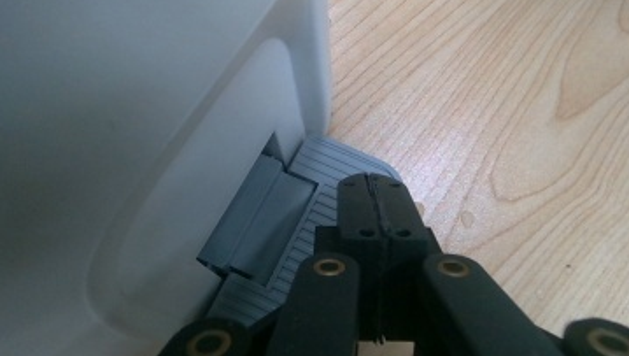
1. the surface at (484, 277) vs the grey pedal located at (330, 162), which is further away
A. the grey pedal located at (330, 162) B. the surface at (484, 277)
A
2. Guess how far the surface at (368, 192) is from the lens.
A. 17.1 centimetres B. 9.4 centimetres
B
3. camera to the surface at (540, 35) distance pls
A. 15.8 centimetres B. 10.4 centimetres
A
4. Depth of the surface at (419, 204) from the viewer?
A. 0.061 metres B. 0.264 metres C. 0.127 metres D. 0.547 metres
C
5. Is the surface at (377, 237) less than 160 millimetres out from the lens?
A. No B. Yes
B
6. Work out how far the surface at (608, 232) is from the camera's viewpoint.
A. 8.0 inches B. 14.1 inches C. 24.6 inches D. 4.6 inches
D
